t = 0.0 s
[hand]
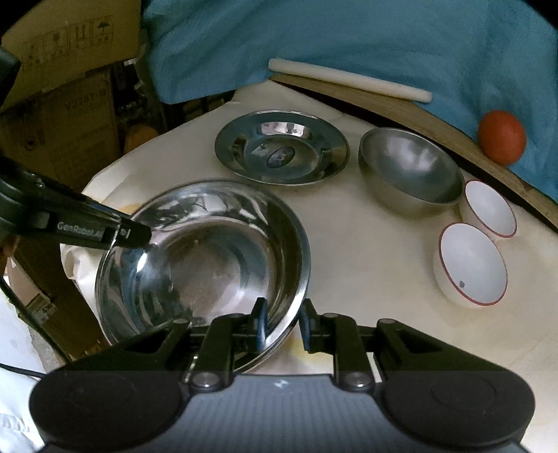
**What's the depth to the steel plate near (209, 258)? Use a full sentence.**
As far as I can tell, the steel plate near (209, 258) is 18.5 centimetres from the camera.

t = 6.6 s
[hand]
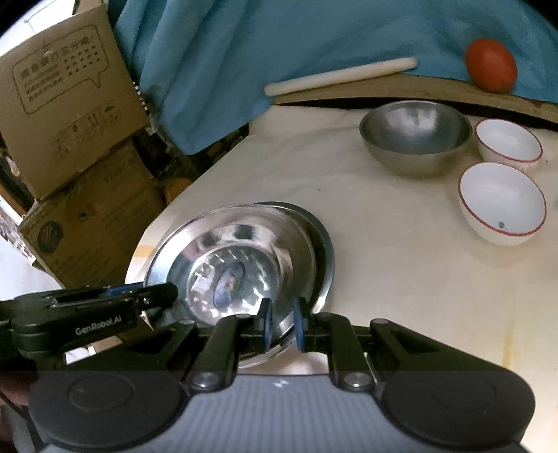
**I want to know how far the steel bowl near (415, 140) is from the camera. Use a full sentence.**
The photo places the steel bowl near (415, 140) at a depth of 26.3 centimetres.

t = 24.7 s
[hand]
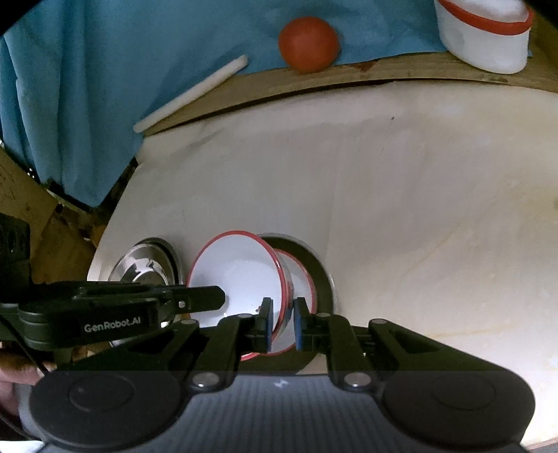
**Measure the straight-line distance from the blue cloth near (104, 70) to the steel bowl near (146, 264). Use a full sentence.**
The blue cloth near (104, 70) and the steel bowl near (146, 264) are 33.2 centimetres apart.

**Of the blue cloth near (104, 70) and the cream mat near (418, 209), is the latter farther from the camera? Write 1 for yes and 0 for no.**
0

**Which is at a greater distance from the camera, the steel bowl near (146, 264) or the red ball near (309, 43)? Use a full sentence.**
When the steel bowl near (146, 264) and the red ball near (309, 43) are compared by camera distance, the farther is the steel bowl.

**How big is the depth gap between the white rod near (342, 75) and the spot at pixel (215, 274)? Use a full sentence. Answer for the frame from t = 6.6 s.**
The white rod near (342, 75) sits deeper in the scene than the spot at pixel (215, 274), by 12.9 centimetres.

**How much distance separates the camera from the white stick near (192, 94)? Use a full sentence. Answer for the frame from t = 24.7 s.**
The distance between the camera and the white stick near (192, 94) comes out to 34.4 centimetres.

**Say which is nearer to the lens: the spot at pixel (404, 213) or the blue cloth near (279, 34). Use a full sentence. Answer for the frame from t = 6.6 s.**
For the spot at pixel (404, 213) versus the blue cloth near (279, 34), closer to the camera is the spot at pixel (404, 213).

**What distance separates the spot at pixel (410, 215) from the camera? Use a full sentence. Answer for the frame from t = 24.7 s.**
The spot at pixel (410, 215) appears at a camera distance of 21.4 centimetres.

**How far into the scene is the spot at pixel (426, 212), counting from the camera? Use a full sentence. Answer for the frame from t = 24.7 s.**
The distance between the camera and the spot at pixel (426, 212) comes out to 20.8 centimetres.

